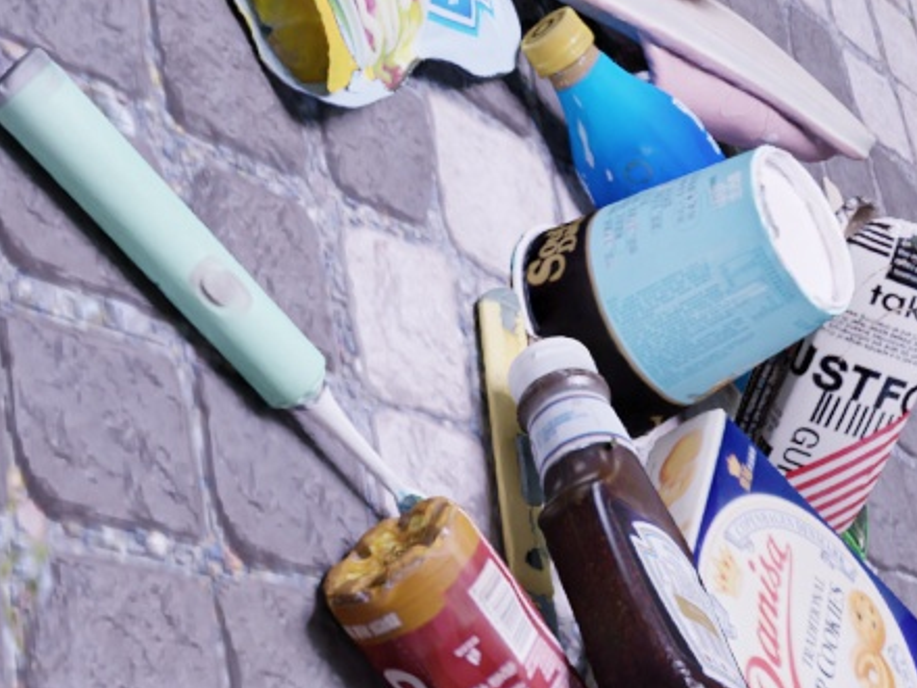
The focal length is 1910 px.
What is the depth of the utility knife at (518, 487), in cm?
77.3
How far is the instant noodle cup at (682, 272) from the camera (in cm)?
83.8
